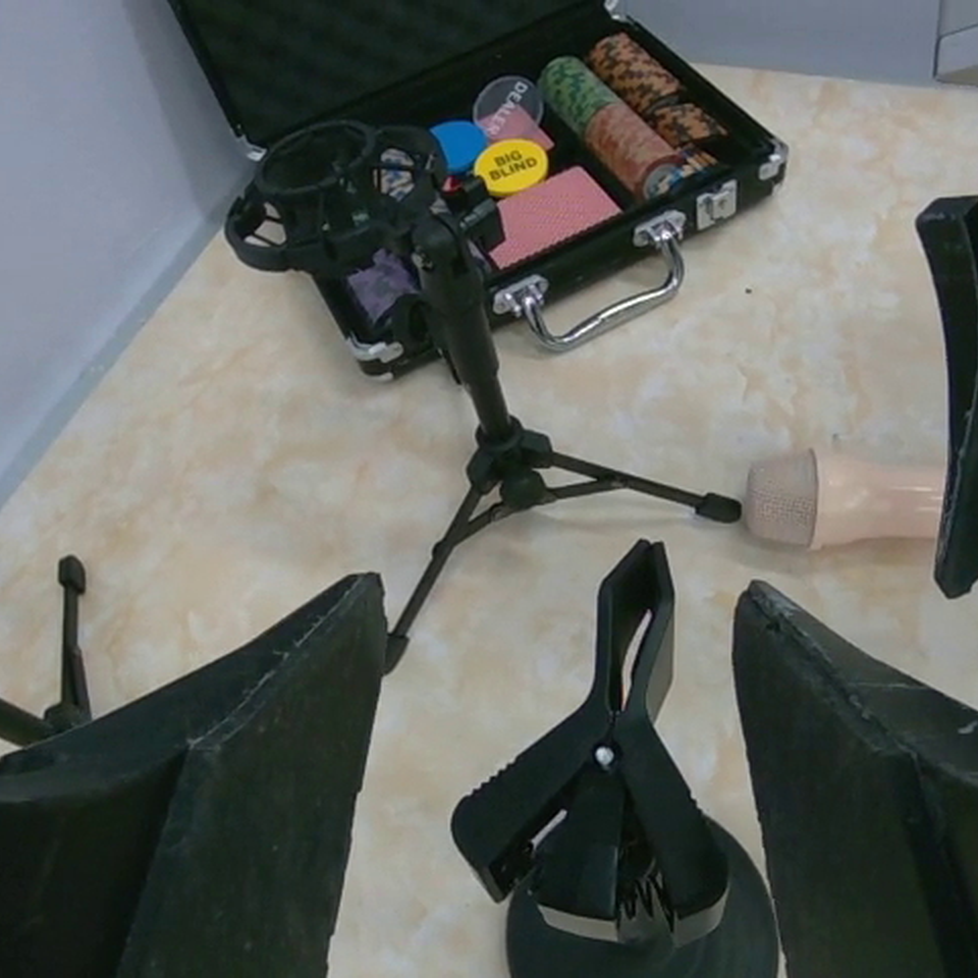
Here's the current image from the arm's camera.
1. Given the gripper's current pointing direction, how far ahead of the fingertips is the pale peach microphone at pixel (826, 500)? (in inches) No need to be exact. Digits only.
7
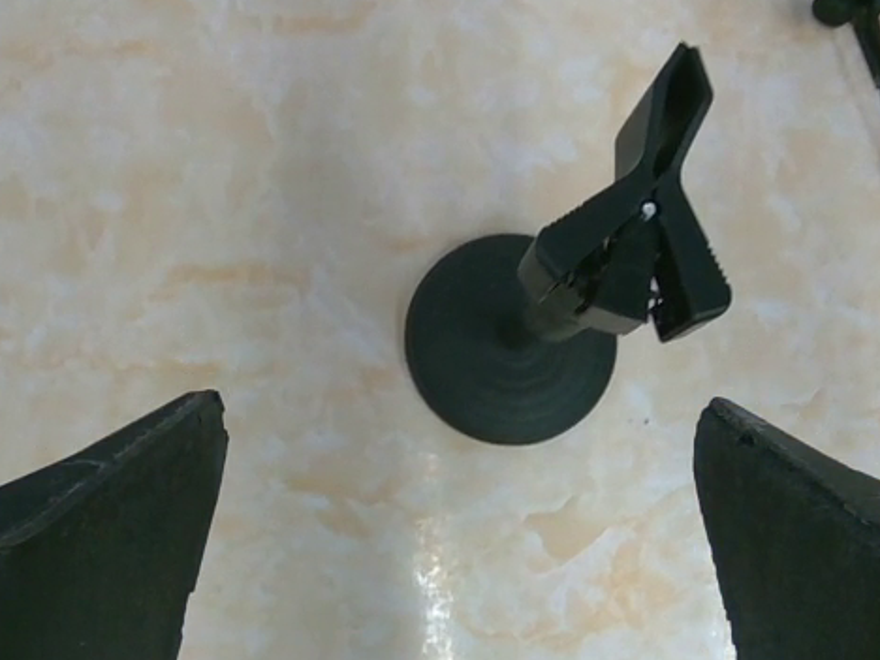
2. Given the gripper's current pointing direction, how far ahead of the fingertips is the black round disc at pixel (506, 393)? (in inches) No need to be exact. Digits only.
6
